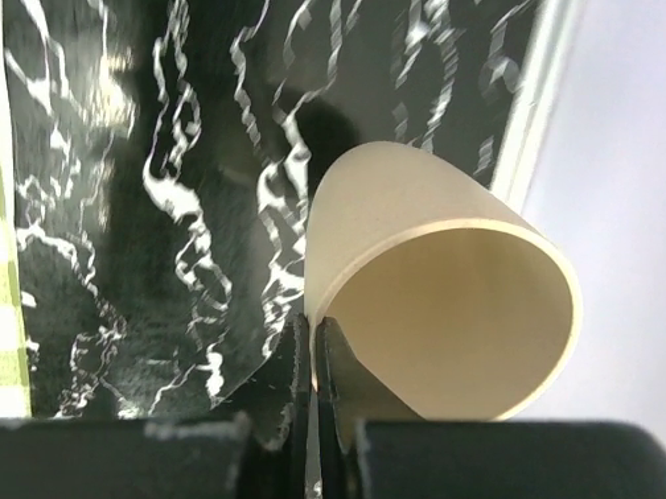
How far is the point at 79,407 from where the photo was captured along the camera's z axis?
277 millimetres

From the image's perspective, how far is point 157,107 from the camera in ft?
0.76

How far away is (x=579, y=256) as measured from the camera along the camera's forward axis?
0.30 m

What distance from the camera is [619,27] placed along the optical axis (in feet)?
0.91

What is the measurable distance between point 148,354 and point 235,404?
21.4 cm

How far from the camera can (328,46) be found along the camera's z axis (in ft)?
0.80

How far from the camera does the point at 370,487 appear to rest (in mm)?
32

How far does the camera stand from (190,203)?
0.25 m

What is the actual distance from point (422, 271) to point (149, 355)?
0.16m

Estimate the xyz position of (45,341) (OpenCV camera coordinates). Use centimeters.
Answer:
(-14.6, 4.7, 25.7)

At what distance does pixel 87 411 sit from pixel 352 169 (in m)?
0.20

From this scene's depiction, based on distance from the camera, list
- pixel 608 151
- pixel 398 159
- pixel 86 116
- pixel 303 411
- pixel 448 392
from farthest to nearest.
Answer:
pixel 608 151 → pixel 86 116 → pixel 398 159 → pixel 448 392 → pixel 303 411

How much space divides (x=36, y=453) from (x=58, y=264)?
24.0cm

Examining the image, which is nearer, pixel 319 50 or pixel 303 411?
pixel 303 411

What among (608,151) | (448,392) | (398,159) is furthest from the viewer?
(608,151)

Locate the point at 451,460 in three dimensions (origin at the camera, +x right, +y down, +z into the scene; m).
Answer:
(0.007, 0.013, 0.033)

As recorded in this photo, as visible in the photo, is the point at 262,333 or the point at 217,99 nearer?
the point at 217,99

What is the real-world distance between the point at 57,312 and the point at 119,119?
10.2 centimetres

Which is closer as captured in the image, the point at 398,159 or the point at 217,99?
the point at 398,159

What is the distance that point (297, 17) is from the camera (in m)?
0.23

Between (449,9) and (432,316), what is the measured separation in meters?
0.15

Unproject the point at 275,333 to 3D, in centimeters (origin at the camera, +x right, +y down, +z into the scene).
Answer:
(-3.3, 4.8, 29.7)

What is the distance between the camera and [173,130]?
23.6 centimetres
